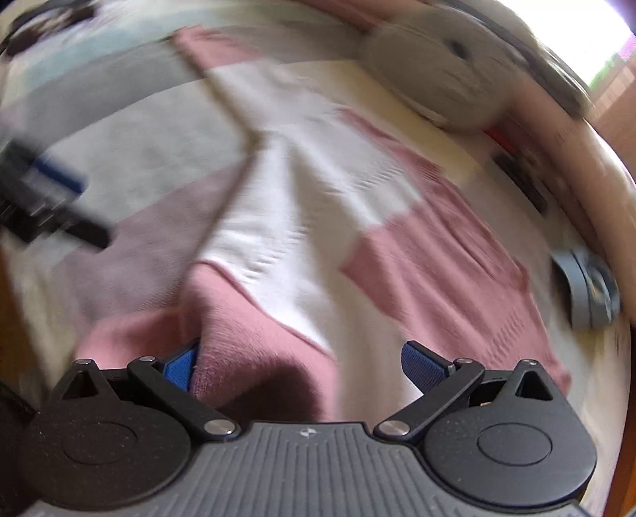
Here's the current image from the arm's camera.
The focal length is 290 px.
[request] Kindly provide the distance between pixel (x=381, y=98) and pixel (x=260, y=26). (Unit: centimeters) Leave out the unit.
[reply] 34.8
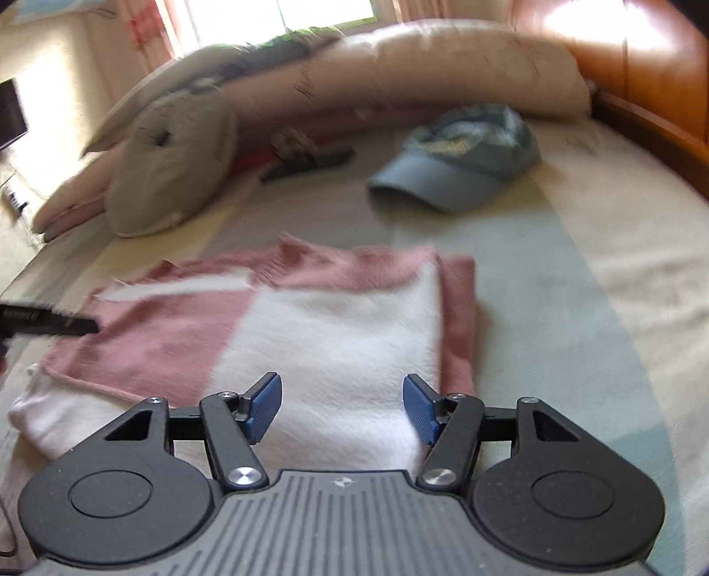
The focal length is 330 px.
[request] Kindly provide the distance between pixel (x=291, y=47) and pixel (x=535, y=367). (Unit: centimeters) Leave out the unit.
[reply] 70.4
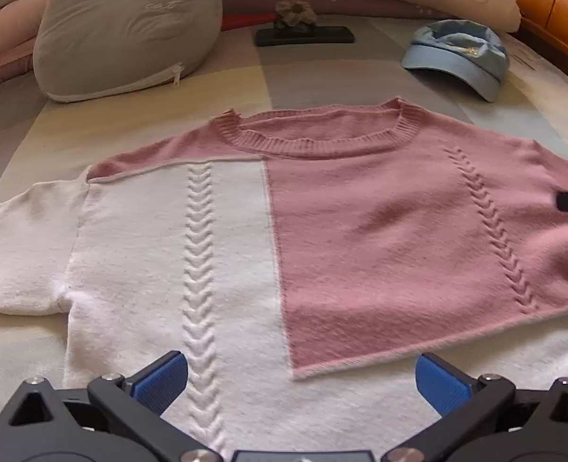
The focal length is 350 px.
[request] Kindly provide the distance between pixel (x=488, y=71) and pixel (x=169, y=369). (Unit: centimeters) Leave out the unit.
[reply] 56.9
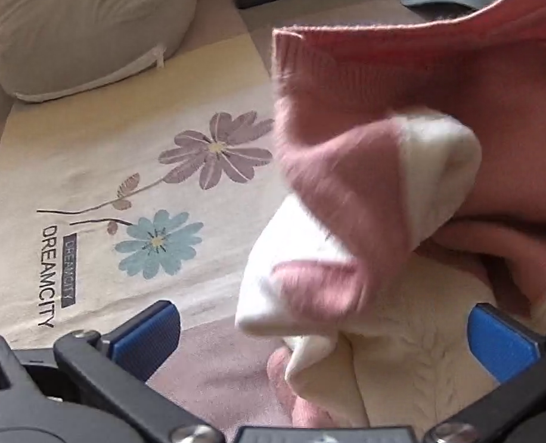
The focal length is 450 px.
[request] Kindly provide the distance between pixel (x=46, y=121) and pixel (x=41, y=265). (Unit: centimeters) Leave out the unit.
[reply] 22.0
